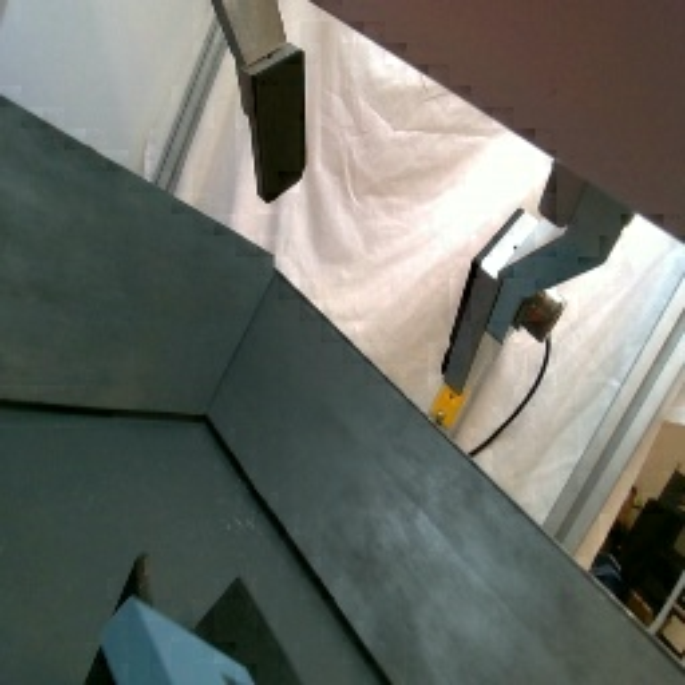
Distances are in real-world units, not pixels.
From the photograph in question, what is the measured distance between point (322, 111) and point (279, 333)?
0.39 m

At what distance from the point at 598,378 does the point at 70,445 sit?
1.894 ft

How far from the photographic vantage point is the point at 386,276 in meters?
0.69

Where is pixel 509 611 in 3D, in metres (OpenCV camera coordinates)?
(0.169, 0.192, 0.400)

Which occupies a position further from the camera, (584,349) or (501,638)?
(584,349)

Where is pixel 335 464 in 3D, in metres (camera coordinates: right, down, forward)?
(0.002, 0.103, 0.486)

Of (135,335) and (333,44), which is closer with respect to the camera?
(135,335)

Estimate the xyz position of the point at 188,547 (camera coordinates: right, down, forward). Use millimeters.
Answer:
(-126, 132, 362)

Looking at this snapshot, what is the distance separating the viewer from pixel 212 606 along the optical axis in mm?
330

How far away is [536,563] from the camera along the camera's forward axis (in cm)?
42.5

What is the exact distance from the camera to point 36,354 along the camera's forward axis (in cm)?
36.9

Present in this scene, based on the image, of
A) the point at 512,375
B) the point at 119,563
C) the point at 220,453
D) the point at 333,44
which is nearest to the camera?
the point at 119,563

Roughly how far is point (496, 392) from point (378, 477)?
212mm

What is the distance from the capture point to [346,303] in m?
0.72

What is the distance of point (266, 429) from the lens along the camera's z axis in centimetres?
51.1

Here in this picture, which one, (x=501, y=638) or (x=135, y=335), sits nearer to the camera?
(x=501, y=638)

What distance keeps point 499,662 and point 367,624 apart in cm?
12.1

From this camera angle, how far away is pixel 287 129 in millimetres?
141

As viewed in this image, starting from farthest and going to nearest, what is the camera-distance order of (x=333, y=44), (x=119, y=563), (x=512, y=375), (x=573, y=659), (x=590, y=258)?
(x=333, y=44), (x=512, y=375), (x=573, y=659), (x=119, y=563), (x=590, y=258)

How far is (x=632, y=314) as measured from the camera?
502 mm

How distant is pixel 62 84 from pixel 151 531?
0.80m

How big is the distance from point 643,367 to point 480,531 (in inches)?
9.44

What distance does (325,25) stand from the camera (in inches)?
32.15
